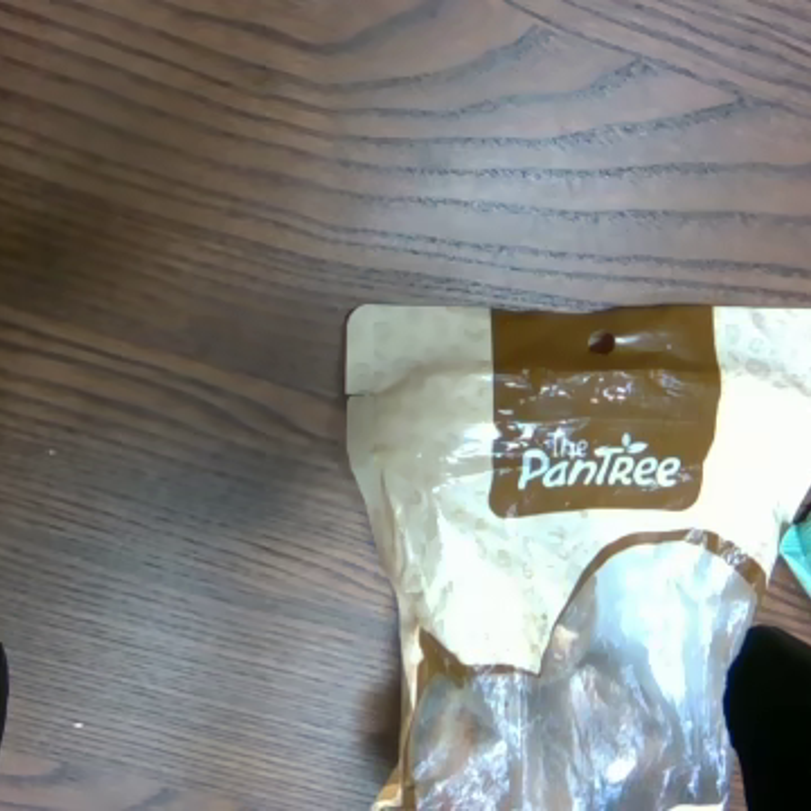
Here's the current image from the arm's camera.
Would moving the gripper 52 millimeters in its pointing direction leave it still before the packet at (591, 449)? Reply YES or NO.
YES
quick check: the tan label at (604, 375) left or right of the tool tip
From what I can see, right.
What distance along the pointing axis separates the jaws from the tan label at (604, 375)?
That'd be 127 millimeters.
Sideways adjustment for the packet at (591, 449)?
Roughly 75 millimeters right for the packet at (591, 449).
